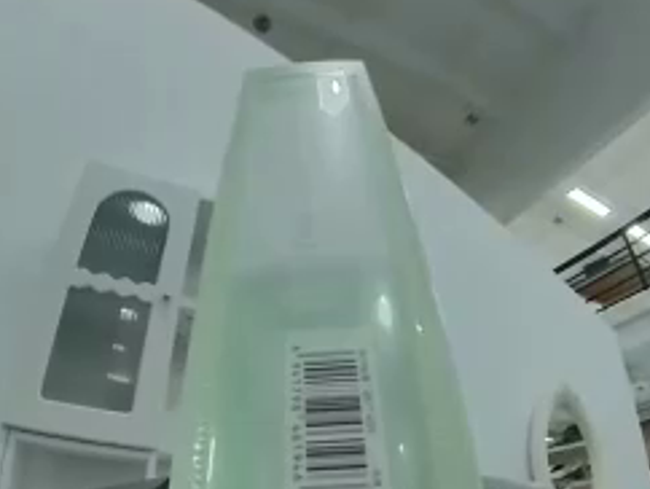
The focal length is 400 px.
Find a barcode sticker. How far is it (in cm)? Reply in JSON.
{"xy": [331, 369], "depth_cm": 9.7}
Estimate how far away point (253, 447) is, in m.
0.088
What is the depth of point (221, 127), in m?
1.541
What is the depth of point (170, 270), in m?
0.896
